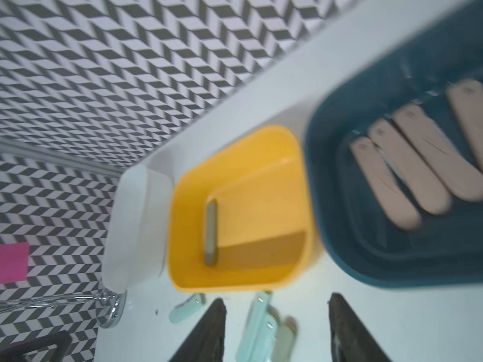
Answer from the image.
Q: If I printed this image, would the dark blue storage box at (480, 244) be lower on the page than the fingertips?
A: No
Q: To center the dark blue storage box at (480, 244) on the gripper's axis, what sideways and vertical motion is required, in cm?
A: Right: 16.9 centimeters, down: 2.0 centimeters
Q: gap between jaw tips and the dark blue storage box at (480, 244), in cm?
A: About 18.2 centimeters
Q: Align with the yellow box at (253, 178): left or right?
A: Left
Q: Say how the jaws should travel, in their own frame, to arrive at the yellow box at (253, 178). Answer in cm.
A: Left: 1.0 centimeters, down: 4.2 centimeters, forward: 22.5 centimeters
